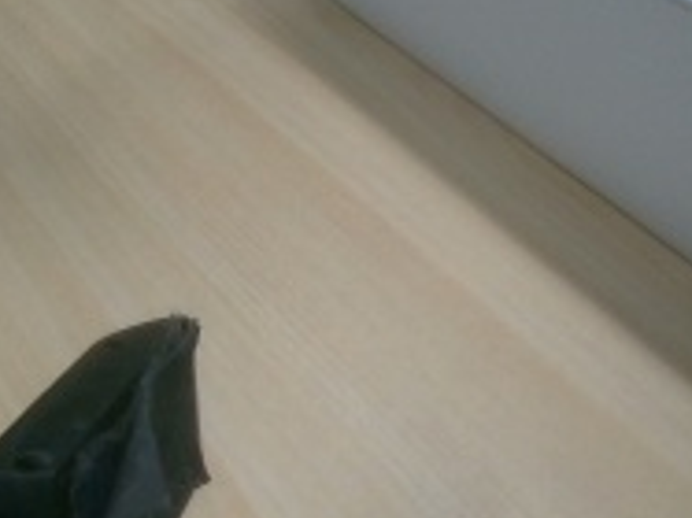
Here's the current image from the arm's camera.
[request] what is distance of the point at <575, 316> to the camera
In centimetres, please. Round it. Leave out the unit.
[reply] 21
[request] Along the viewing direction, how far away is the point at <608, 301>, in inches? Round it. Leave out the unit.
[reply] 8
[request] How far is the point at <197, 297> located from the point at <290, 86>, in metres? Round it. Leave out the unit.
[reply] 0.10
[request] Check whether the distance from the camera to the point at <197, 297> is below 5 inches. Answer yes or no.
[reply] No.
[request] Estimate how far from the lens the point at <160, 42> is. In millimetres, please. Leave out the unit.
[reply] 320
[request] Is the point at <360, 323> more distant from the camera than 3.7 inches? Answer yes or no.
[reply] Yes.
